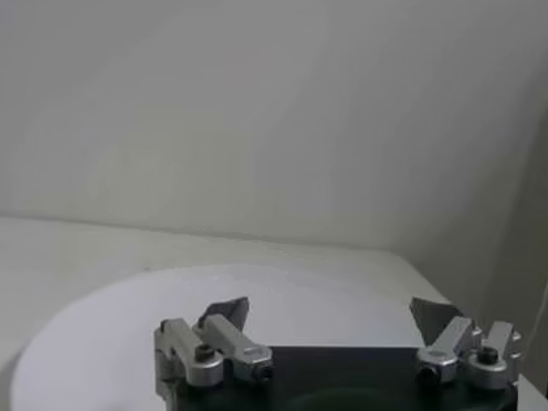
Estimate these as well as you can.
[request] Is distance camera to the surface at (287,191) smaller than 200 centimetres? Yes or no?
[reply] Yes.
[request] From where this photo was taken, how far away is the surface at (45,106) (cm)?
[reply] About 60.5 centimetres from the camera.
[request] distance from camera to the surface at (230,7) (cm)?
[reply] It's about 58.8 centimetres away.
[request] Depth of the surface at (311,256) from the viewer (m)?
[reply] The surface at (311,256) sits about 0.631 metres away.
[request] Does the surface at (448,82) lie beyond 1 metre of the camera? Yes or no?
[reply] No.
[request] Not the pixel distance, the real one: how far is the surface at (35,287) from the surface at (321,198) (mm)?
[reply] That's roughly 394 millimetres.
